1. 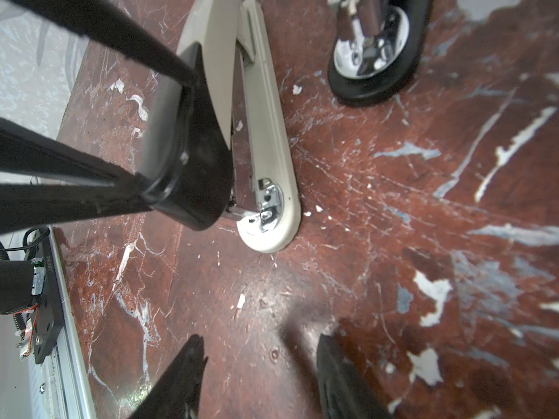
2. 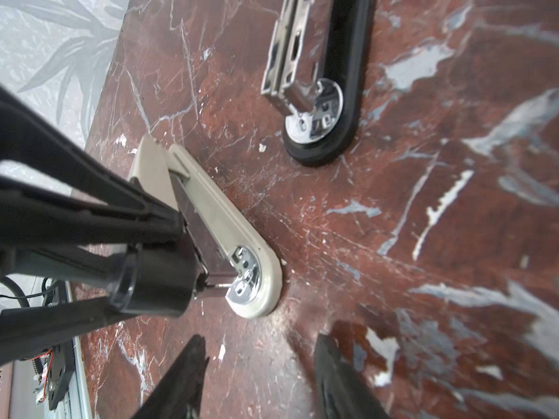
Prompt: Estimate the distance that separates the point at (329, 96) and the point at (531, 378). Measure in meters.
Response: 0.106 m

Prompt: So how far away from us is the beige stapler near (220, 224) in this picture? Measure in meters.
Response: 0.140 m

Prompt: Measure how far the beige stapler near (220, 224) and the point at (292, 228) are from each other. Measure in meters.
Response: 0.047 m

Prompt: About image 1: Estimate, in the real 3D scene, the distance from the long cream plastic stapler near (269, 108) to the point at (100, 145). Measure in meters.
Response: 0.269 m

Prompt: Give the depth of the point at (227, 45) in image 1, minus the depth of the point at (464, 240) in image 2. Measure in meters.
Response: 0.021 m

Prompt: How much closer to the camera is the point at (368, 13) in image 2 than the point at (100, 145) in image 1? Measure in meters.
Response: 0.168 m

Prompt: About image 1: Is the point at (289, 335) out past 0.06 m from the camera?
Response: Yes

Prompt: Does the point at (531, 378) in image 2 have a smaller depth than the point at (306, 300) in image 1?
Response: Yes

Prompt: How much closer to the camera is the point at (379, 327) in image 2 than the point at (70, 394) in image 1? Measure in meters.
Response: 0.129 m

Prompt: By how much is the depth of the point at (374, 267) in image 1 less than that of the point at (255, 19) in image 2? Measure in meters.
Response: 0.070 m

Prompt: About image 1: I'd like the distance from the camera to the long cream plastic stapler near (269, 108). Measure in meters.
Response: 0.128 m

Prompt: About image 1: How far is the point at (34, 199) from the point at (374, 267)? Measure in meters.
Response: 0.113 m

